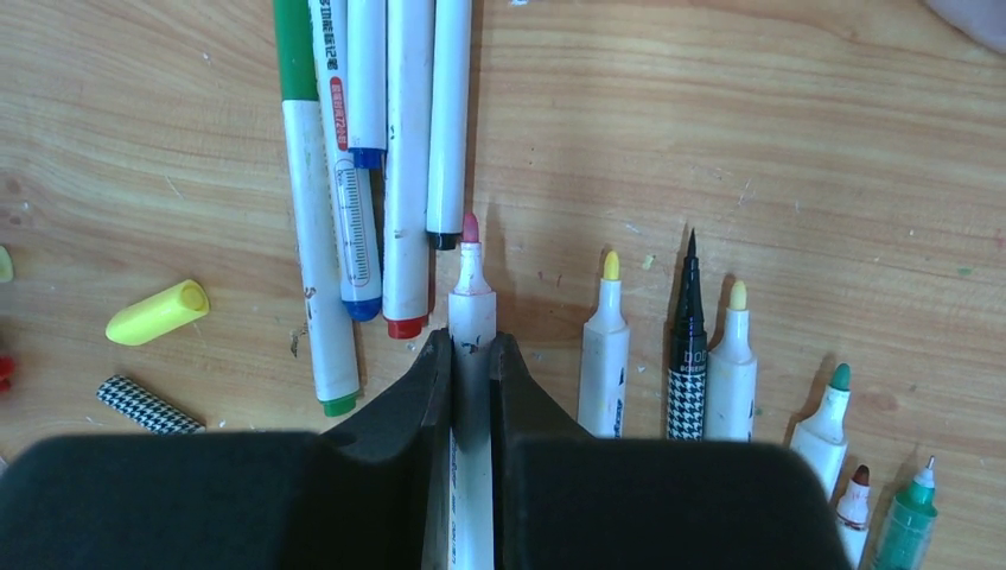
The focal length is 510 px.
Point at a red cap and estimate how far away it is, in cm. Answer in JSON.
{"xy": [403, 329], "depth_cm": 14.6}
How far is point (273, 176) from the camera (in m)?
0.154
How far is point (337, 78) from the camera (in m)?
0.133
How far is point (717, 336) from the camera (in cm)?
14.1
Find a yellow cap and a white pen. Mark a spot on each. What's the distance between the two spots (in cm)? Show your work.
Yellow cap: pixel (165, 311), depth ≈ 15.8 cm
White pen: pixel (605, 329), depth ≈ 14.0 cm
Offset across the image ≈ 13.4 cm
Depth offset = 15.8 − 14.0 = 1.8 cm
Straight-line distance = √(offset across the image² + depth offset²) = √(13.4² + 1.8²) = 13.5 cm
